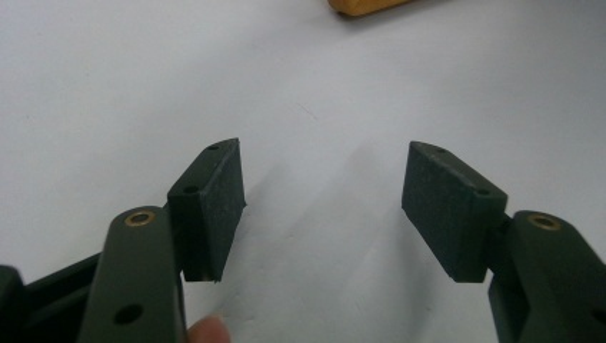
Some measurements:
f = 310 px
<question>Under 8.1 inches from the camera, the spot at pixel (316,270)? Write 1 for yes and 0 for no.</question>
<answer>1</answer>
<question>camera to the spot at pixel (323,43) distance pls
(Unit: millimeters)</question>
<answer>It's roughly 158 millimeters from the lens.</answer>
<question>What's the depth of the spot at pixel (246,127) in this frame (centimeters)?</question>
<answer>Looks like 13 centimeters.</answer>
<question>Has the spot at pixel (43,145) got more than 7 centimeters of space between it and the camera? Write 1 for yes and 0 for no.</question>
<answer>1</answer>
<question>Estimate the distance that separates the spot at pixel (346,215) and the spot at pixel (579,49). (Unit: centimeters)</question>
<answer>approx 16 centimeters</answer>
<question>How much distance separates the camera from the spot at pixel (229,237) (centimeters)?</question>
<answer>I'd estimate 9 centimeters.</answer>
